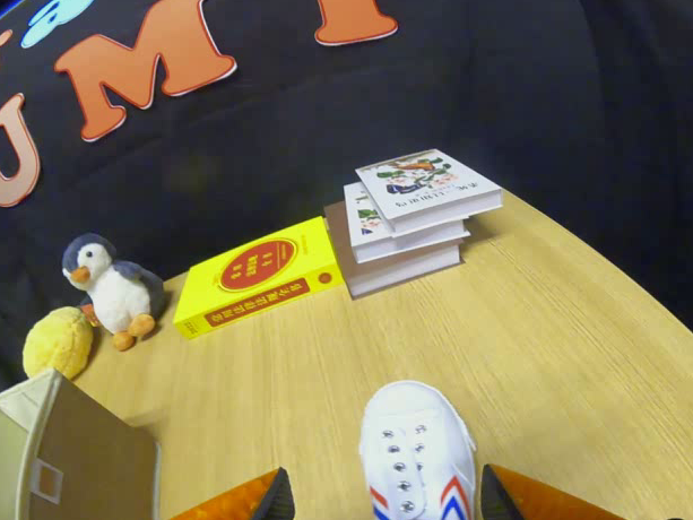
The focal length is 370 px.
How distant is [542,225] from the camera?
0.499 metres

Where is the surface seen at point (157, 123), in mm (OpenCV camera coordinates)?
(-384, -335, 642)

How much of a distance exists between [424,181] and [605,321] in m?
0.322

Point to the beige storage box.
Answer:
[53,468]

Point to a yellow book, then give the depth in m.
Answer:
[260, 276], 0.532 m

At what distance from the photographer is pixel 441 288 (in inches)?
17.53

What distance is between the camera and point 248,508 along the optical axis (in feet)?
0.313

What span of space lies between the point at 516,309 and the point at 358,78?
1.847 ft

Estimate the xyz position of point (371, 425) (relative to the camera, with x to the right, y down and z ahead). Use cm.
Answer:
(1.7, 14.1, 25.0)

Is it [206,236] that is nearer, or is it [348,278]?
[348,278]

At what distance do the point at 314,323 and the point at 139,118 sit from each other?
2.008ft

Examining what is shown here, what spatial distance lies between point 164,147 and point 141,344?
0.445m

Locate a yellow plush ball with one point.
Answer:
[58, 343]

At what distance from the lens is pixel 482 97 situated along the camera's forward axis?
0.662 meters

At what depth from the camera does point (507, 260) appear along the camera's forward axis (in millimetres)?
452

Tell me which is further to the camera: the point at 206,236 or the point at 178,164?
the point at 206,236

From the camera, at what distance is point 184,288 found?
0.586 meters

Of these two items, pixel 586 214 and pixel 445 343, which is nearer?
pixel 445 343

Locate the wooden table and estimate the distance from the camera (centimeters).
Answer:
(585, 355), 28.5 centimeters

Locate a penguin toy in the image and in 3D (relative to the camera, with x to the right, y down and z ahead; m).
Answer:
(115, 289), at (-0.392, 0.038, 0.543)

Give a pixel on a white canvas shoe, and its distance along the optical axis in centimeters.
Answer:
(422,496), 18.6 centimeters

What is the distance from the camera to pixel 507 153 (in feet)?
2.366

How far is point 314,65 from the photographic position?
2.033 feet
